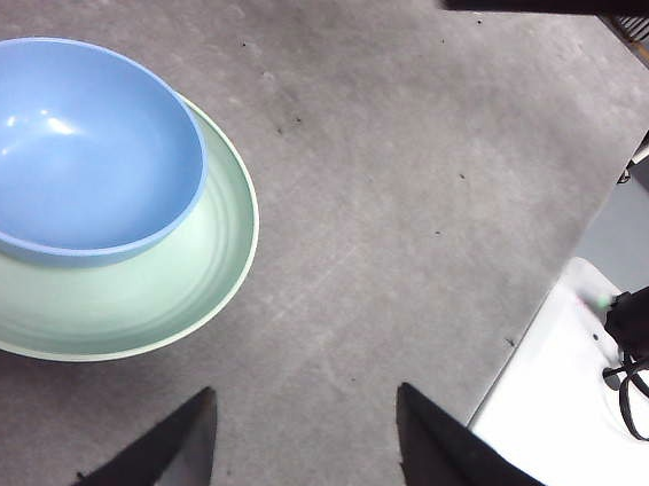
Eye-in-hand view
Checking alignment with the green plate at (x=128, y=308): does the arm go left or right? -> left
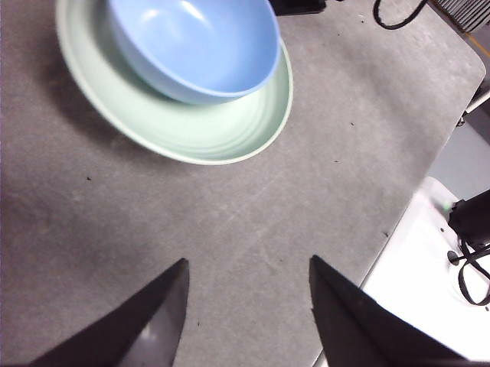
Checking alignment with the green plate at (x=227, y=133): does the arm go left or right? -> left
